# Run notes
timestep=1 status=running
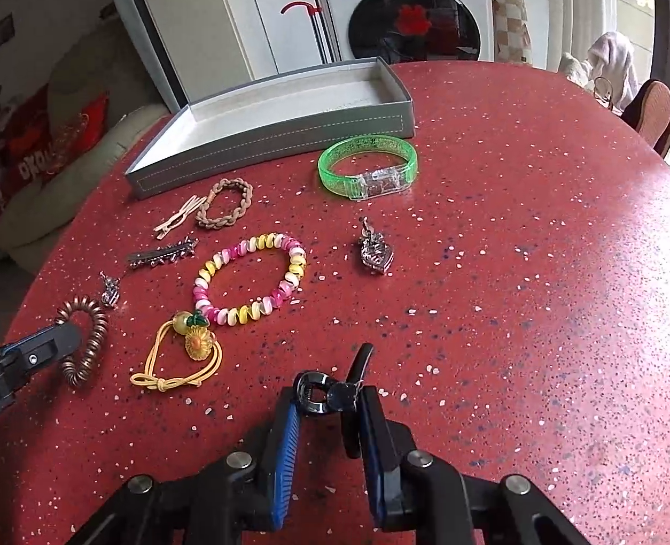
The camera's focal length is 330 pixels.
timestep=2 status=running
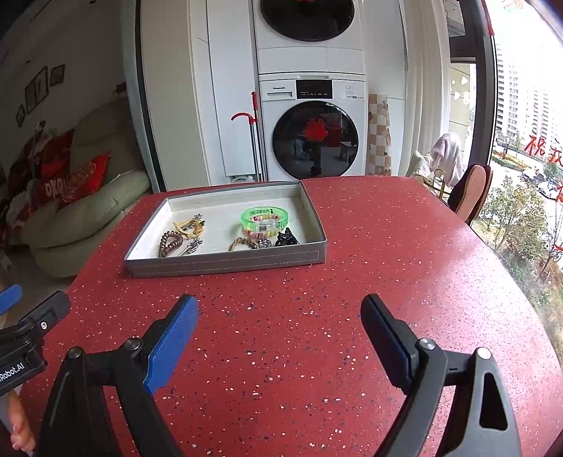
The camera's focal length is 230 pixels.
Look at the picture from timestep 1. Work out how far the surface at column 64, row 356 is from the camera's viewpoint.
I'd estimate 5.4 in.
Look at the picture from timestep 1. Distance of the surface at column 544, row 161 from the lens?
Estimated at 8.8 in.
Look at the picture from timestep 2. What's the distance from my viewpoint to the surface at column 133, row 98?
31.8 in, roughly.
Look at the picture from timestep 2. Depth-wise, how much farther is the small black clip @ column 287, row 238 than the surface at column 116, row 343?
That's about 4.9 in.
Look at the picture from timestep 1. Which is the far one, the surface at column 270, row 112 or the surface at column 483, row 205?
The surface at column 270, row 112 is deeper.
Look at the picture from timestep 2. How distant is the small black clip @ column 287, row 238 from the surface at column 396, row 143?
roughly 54.7 in
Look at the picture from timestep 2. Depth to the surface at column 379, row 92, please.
Maybe 45.1 in.
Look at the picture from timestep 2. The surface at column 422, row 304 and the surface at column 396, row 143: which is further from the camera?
Looks like the surface at column 396, row 143.
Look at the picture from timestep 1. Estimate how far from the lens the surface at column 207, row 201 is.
That's 9.9 in.
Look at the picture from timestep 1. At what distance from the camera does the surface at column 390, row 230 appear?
Somewhere near 7.7 in.
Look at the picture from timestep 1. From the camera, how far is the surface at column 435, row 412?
Close to 4.8 in.
